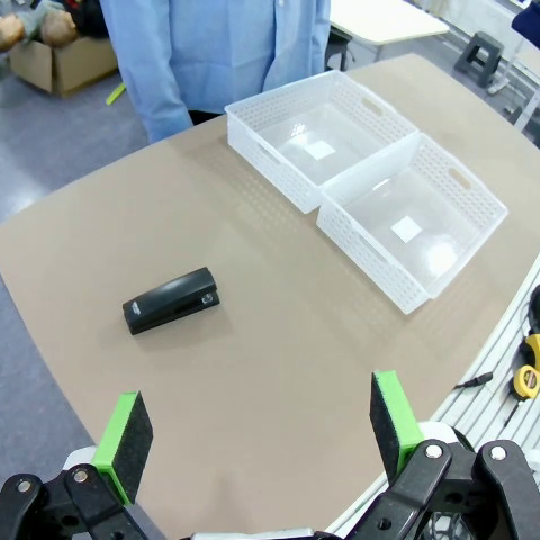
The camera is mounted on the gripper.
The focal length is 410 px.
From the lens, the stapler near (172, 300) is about 47.5 cm away.
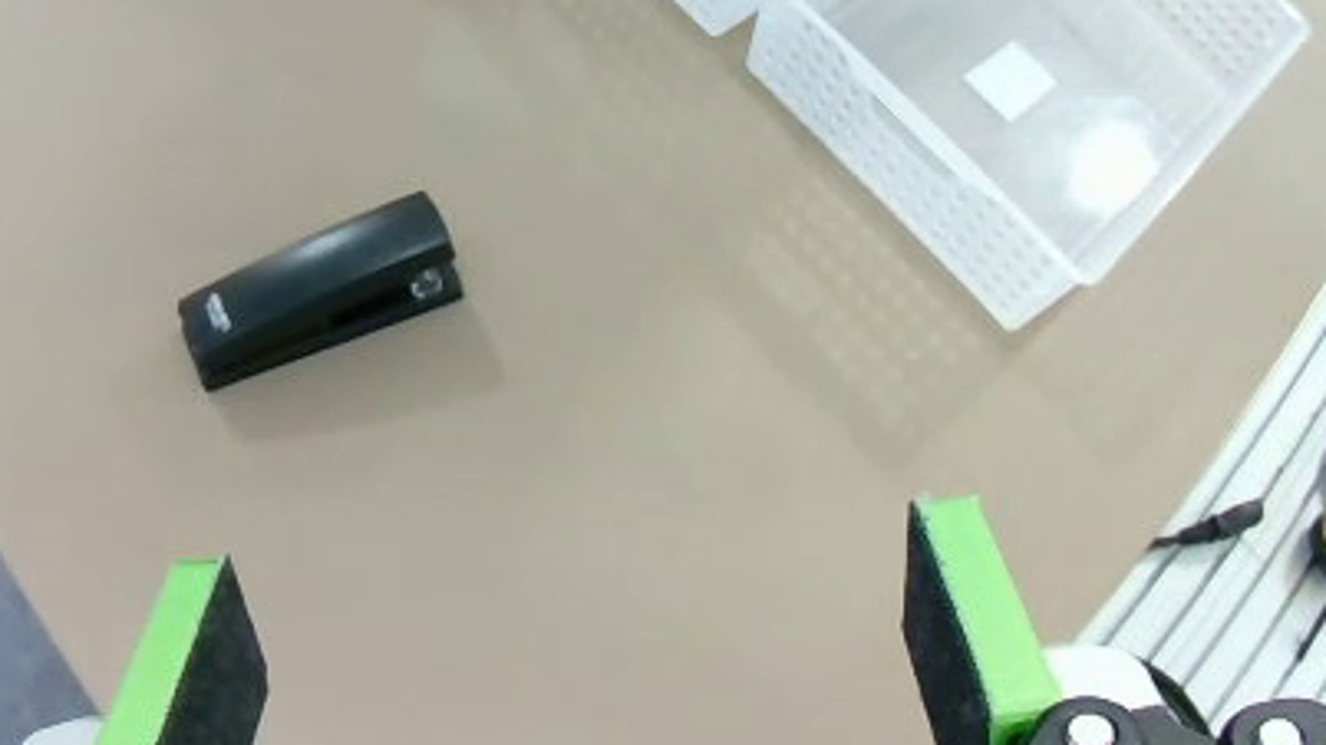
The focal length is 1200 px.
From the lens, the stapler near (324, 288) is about 47.5 cm away.
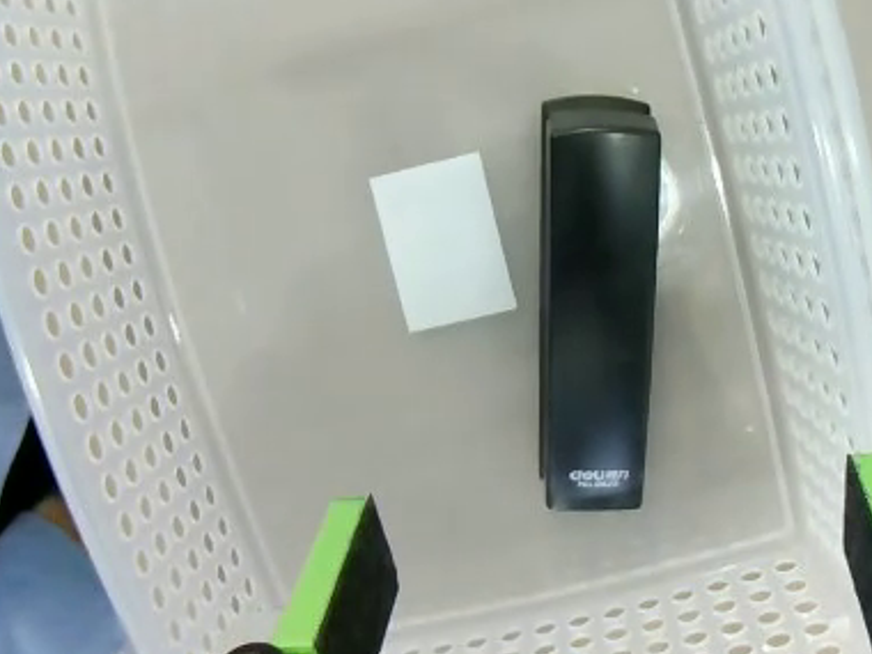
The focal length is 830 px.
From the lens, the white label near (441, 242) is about 25.6 cm away.
